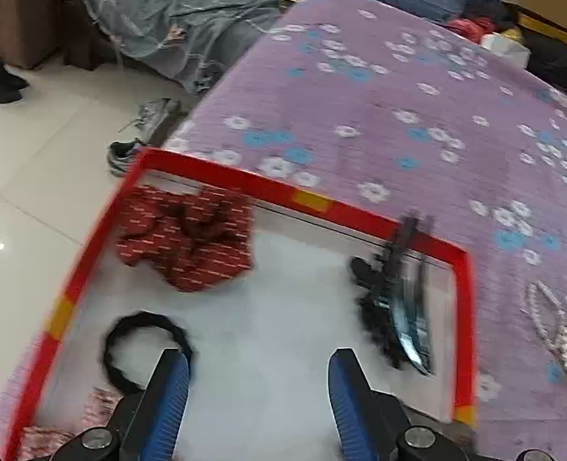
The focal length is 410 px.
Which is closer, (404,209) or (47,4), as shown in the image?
(404,209)

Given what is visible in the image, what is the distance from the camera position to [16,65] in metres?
1.43

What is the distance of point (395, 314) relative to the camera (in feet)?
0.81

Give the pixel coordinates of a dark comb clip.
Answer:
[395, 303]

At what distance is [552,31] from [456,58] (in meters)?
0.87

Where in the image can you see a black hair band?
(144, 343)

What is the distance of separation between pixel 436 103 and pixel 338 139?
17.7 centimetres

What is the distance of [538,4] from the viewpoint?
0.97 meters

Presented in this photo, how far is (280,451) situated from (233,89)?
0.33m

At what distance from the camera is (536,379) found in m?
0.28

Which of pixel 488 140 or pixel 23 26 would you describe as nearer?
pixel 488 140

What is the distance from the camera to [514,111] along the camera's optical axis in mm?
515

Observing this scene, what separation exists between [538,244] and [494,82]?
314 millimetres

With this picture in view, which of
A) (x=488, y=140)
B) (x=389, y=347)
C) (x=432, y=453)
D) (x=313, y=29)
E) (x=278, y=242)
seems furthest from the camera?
(x=313, y=29)

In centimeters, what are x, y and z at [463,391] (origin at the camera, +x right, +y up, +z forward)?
(12.6, -10.8, 24.5)

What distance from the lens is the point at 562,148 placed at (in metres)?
0.50

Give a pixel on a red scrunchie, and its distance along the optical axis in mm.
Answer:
[191,237], 250 mm

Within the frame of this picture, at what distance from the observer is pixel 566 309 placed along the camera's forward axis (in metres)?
0.33

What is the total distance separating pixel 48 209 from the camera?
1125 mm

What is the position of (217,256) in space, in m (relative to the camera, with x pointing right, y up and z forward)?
(-0.039, -0.015, 0.240)

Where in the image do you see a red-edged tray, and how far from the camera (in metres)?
[461, 316], 0.282 metres
